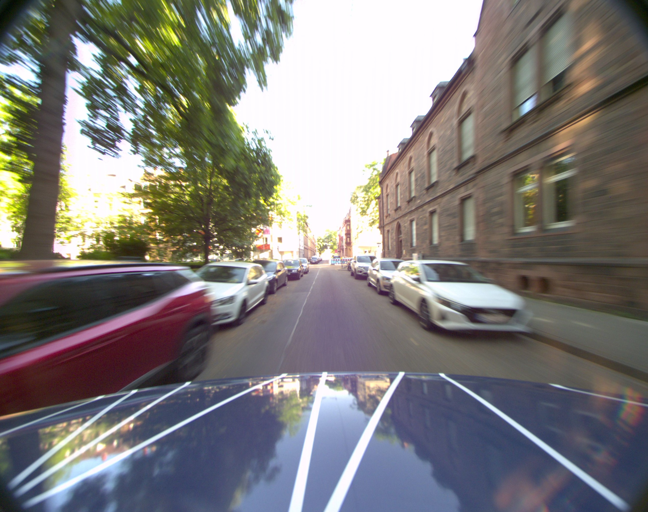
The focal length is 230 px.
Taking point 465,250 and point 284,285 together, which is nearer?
point 465,250

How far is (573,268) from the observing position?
18.1 feet

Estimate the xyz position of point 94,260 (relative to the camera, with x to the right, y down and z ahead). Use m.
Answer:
(-20.43, 0.13, 20.17)

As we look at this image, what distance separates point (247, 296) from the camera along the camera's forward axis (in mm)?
5843

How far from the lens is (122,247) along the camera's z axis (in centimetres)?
1365

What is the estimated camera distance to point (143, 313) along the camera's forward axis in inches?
94.0

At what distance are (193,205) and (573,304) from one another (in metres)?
19.6

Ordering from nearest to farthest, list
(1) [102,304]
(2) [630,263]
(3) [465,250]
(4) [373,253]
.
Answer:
(1) [102,304] < (2) [630,263] < (3) [465,250] < (4) [373,253]

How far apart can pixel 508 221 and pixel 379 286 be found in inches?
191

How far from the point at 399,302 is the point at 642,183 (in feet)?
17.2

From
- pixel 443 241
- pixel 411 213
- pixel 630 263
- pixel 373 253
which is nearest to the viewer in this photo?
pixel 630 263

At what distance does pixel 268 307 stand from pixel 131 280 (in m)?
5.79

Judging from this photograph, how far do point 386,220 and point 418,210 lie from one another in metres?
8.55

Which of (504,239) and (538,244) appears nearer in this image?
(538,244)

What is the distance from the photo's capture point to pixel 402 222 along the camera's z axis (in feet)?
61.8

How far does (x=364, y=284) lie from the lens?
43.3 feet

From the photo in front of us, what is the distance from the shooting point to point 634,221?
450 cm

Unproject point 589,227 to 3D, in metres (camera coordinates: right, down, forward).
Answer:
(6.09, -0.72, 5.25)

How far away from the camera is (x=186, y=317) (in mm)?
2901

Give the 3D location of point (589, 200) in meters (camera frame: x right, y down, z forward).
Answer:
(6.09, -1.33, 5.24)

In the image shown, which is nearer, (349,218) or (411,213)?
(411,213)

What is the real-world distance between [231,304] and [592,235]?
8369 mm

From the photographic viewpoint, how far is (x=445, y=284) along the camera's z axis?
5218mm
